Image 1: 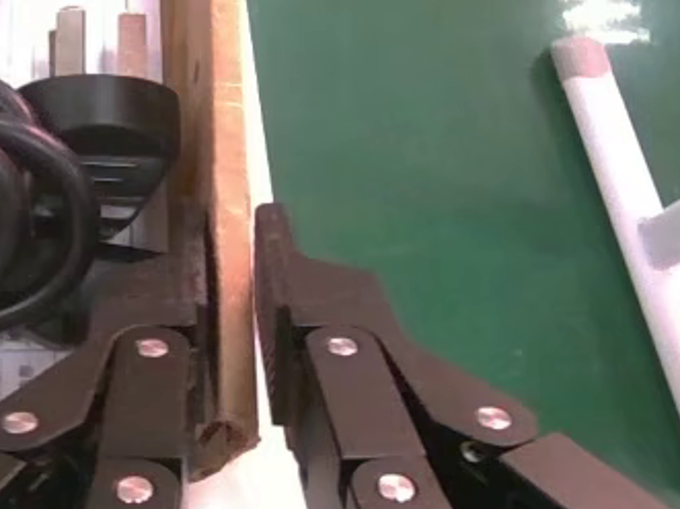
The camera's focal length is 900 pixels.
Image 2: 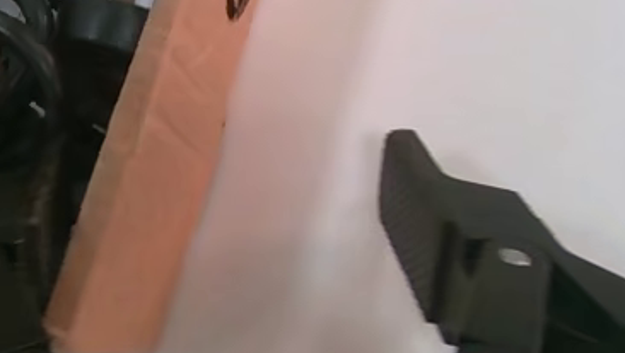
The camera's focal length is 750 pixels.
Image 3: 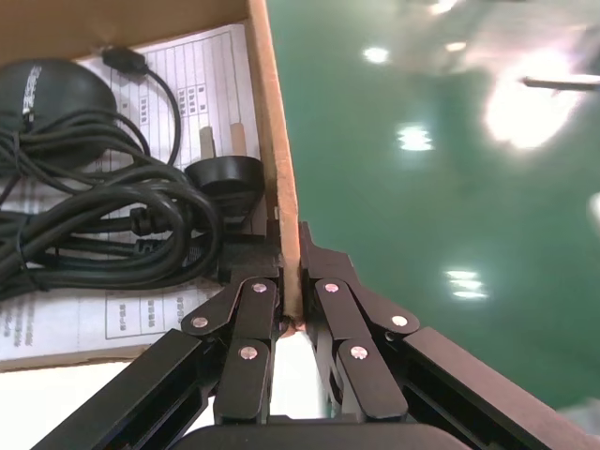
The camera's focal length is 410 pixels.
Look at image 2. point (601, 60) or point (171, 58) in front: Point (171, 58).
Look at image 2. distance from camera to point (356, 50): 17.9 cm.
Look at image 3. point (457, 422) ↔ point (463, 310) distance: 44.7 cm.
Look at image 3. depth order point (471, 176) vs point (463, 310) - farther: Point (471, 176).
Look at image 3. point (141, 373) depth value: 8.1 cm.
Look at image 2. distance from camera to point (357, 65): 17.9 cm.
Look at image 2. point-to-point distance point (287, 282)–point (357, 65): 5.3 cm.
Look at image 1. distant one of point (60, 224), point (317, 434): Point (60, 224).
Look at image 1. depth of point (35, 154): 15.0 cm.
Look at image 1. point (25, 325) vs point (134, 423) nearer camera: Point (134, 423).
